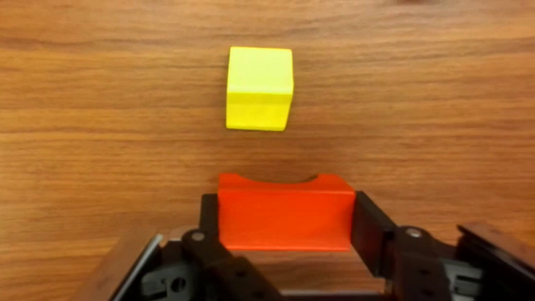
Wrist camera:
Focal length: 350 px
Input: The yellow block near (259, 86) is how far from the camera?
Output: 15.8 cm
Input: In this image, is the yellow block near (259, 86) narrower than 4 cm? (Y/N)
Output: Y
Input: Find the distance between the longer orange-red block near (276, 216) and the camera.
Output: 15.7 cm
